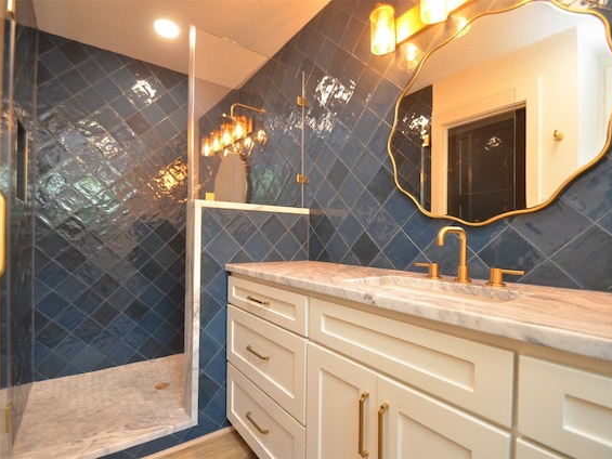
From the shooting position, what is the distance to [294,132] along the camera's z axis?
213cm

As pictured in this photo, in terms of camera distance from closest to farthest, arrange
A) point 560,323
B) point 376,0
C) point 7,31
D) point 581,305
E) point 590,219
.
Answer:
point 560,323
point 581,305
point 590,219
point 7,31
point 376,0

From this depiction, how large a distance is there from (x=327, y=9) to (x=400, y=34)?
0.73m

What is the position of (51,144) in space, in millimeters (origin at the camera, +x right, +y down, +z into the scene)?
(-1895, -632, 2037)

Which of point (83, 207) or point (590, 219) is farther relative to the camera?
point (83, 207)

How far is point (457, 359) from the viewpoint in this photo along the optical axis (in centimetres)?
64

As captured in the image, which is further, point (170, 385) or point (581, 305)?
point (170, 385)

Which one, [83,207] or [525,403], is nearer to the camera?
[525,403]

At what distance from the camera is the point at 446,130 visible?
50.3 inches

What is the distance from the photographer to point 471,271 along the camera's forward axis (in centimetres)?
116

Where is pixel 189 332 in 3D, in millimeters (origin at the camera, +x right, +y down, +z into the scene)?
(-635, 558, 1520)

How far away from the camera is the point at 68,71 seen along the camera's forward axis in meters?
2.14

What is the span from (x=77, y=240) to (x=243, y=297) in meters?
1.59

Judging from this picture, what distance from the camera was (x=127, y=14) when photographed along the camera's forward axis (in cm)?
192

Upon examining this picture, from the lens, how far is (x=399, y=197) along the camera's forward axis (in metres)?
1.42

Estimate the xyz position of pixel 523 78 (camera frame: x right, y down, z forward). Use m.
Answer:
(0.77, -0.54, 1.07)

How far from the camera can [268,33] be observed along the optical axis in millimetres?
2128

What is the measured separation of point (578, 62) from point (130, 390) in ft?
8.98

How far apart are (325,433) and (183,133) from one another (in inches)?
99.6

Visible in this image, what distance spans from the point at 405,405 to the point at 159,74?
3.00 m

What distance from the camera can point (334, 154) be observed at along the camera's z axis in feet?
5.93

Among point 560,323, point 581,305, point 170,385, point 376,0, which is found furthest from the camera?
point 170,385

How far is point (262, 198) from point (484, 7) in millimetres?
1535
